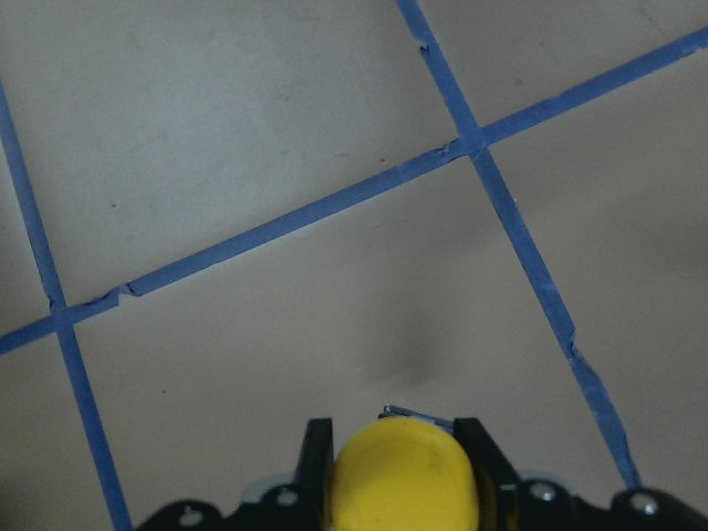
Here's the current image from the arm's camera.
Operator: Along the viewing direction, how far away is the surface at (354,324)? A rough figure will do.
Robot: 10 in
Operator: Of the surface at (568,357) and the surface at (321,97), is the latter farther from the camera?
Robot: Yes
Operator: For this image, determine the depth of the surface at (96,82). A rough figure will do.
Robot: 12 in
